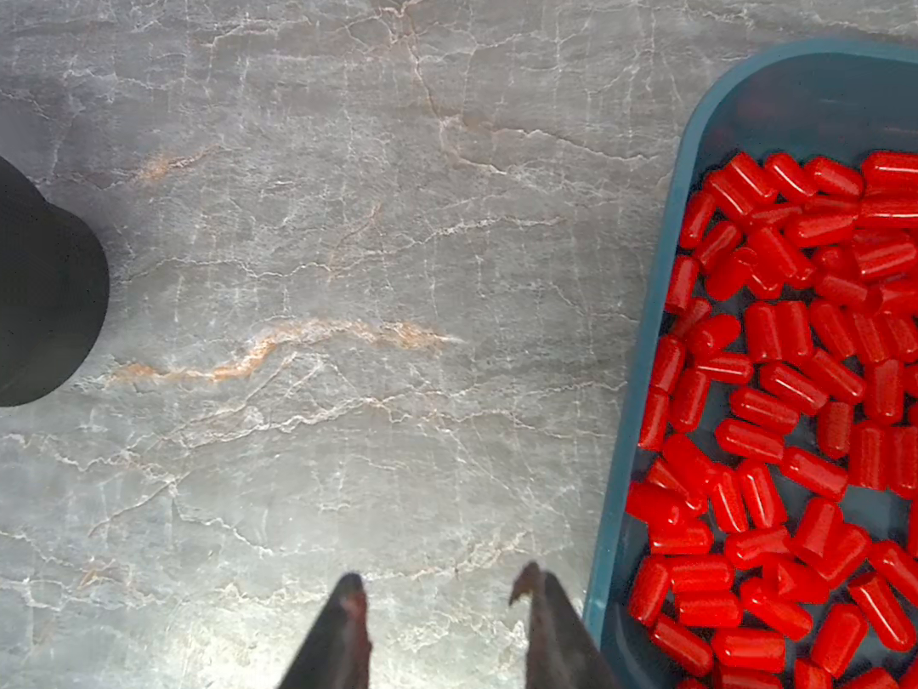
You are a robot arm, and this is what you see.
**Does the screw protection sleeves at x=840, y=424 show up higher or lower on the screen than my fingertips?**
Higher.

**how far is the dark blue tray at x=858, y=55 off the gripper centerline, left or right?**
14.3 cm to the right.

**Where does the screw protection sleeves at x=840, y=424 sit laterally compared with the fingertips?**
15.2 cm to the right.

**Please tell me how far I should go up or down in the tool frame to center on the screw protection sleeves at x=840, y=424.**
5.6 cm down.

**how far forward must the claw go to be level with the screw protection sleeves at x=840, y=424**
11.4 cm.

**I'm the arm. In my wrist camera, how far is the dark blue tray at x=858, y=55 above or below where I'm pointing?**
6.6 cm up.

